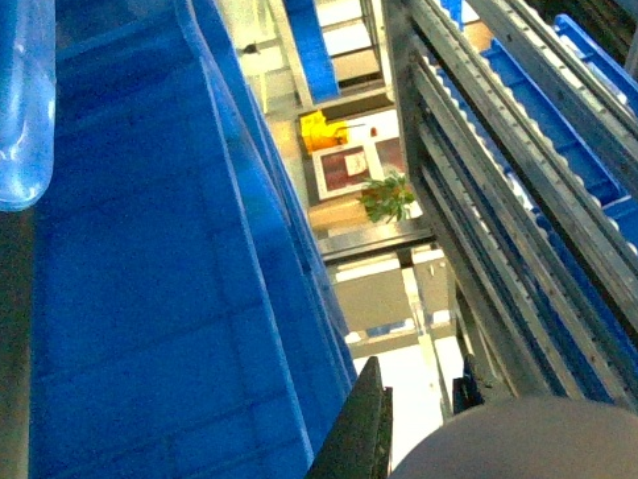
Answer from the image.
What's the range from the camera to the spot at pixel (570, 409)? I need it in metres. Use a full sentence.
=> The range from the camera to the spot at pixel (570, 409) is 0.07 m.
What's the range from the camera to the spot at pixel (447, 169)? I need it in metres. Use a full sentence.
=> The range from the camera to the spot at pixel (447, 169) is 1.06 m.
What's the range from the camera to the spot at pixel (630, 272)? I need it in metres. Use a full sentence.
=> The range from the camera to the spot at pixel (630, 272) is 0.55 m.
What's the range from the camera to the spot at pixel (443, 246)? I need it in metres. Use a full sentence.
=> The range from the camera to the spot at pixel (443, 246) is 1.23 m.
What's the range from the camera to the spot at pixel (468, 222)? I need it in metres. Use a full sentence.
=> The range from the camera to the spot at pixel (468, 222) is 1.10 m.
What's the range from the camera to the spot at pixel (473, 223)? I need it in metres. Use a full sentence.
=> The range from the camera to the spot at pixel (473, 223) is 1.00 m.
